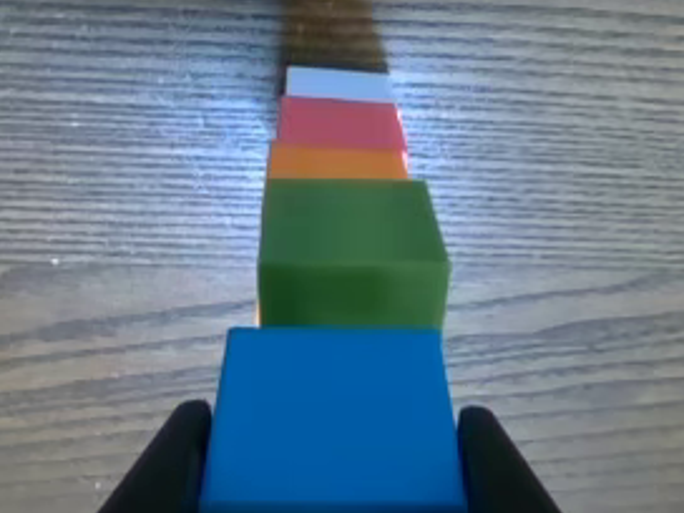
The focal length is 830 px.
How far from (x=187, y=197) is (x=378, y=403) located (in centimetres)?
13.8

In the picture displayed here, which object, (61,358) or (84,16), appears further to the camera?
(61,358)

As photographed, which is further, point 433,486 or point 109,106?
point 109,106

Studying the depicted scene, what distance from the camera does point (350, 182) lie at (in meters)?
0.136

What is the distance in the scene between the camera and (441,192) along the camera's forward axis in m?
0.220

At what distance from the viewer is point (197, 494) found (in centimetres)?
8.1

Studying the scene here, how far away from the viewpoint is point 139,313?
23.5 cm

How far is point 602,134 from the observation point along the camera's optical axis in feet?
0.702

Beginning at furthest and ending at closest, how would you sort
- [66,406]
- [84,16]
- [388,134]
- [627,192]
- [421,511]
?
[66,406] → [627,192] → [84,16] → [388,134] → [421,511]

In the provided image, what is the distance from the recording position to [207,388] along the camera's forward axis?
0.819ft

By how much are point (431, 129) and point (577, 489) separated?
0.455ft

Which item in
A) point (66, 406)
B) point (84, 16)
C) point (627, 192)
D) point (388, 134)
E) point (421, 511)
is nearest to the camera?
point (421, 511)

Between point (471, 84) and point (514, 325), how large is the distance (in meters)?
0.076

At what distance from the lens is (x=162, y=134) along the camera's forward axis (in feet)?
0.683

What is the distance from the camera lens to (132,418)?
0.254m

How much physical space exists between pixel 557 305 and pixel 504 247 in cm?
2.6

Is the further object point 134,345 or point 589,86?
point 134,345

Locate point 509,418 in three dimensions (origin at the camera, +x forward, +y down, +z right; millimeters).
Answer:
(261, 50, 52)

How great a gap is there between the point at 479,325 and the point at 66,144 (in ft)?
0.411

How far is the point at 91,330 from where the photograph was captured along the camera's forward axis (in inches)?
9.35

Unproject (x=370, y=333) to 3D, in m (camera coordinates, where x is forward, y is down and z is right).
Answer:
(0.100, 0.009, 0.003)

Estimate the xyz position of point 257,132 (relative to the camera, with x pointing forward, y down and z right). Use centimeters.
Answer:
(20.9, -3.2, -2.2)
